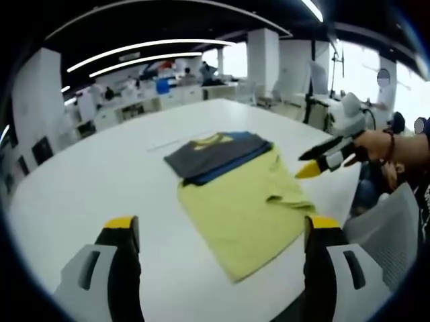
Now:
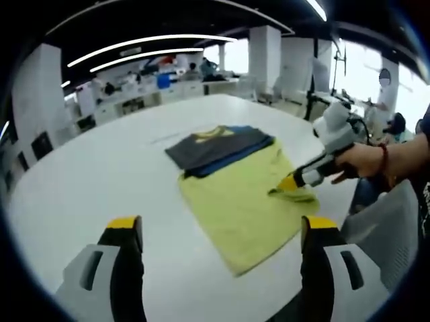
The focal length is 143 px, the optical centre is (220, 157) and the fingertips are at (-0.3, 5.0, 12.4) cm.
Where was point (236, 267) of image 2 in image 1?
[235, 273]
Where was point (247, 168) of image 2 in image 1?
[246, 175]
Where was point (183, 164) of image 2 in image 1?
[182, 172]
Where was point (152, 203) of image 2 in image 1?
[151, 211]
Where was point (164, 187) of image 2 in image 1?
[163, 195]
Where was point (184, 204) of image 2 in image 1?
[183, 212]
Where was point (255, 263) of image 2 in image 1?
[253, 270]
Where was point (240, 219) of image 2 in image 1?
[238, 226]
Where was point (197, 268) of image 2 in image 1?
[196, 275]
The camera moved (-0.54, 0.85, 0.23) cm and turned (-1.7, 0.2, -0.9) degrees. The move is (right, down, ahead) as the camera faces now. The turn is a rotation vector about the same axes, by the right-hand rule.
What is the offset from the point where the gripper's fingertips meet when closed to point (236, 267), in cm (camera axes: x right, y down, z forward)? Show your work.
Match in image 1: (235, 273)
Lens distortion: too large to triangulate
Depth by eye ≈ 16.1 cm
Right of the camera ≈ 2.4 cm
Down from the camera ≈ 15.9 cm
From the fingertips = (right, down, depth) - fingertips = (2.4, 15.9, 16.1) - (-0.3, 5.0, 12.4) = (2.7, 10.9, 3.7) cm
If I closed now, would that point be between the fingertips? no
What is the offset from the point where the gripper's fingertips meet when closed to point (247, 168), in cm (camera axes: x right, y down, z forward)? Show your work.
Match in image 1: (246, 175)
Lens distortion: small
With the camera's turn undone = (246, 175) rotated by (1.7, -0.2, 0.9) degrees = (245, 171)
Parallax in y = 171 - 168 = 3 px, too small to triangulate
Depth by eye ≈ 35.0 cm
Right of the camera = (x - centre x) · depth / focal length = (247 - 220) · 35.0 / 143 = 6.6 cm
Down from the camera = (y - centre y) · depth / focal length = (168 - 157) · 35.0 / 143 = 2.7 cm
From the fingertips = (right, down, depth) - fingertips = (6.6, 2.7, 35.0) - (-0.3, 5.0, 12.4) = (6.9, -2.3, 22.6) cm
If I closed now, would that point be between the fingertips? no
